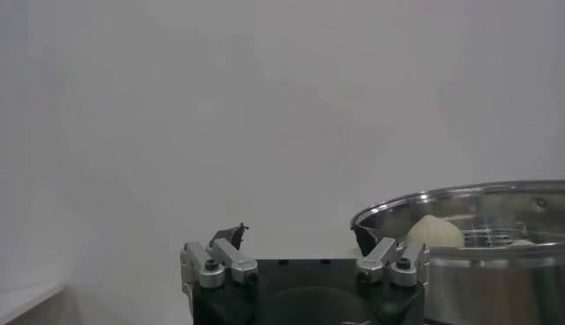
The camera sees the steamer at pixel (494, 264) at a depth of 0.221 metres.
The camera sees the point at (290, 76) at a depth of 0.603 metres.
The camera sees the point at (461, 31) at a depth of 0.597 metres.
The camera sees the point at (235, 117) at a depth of 0.609 metres.
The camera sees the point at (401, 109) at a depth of 0.616 metres.
